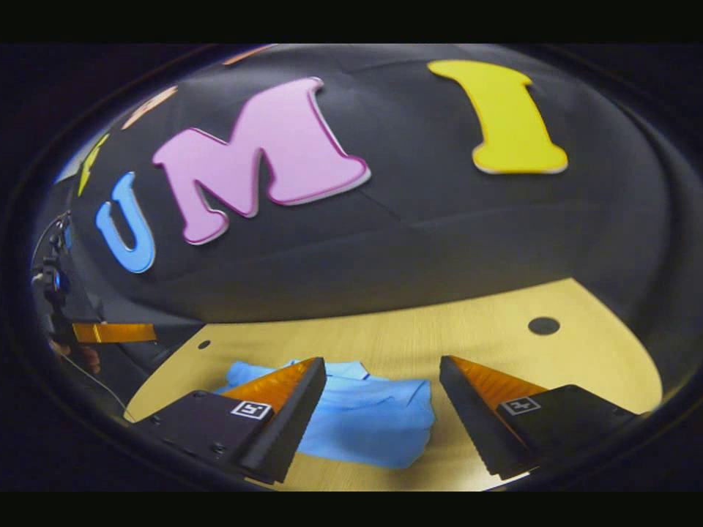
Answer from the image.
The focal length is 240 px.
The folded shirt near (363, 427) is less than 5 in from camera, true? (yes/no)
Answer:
No
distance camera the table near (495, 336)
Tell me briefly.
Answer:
About 12.8 in.
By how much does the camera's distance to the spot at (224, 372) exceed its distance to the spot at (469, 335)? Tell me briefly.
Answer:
Just about 3.9 in.
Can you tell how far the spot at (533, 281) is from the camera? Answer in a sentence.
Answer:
That's 15.7 in.
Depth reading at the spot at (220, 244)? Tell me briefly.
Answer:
Looks like 17.5 in.
